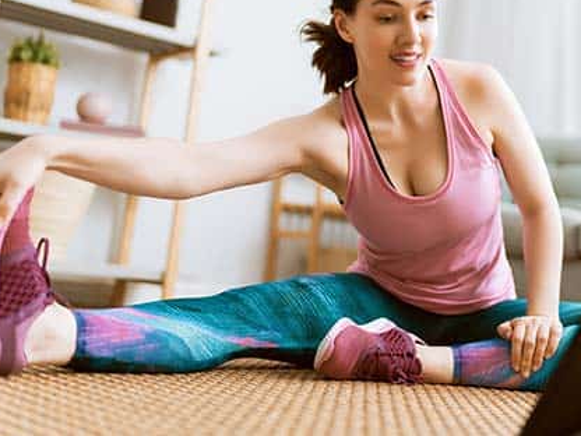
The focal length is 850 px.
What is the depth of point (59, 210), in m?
2.34
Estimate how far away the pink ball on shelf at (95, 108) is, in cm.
259.4
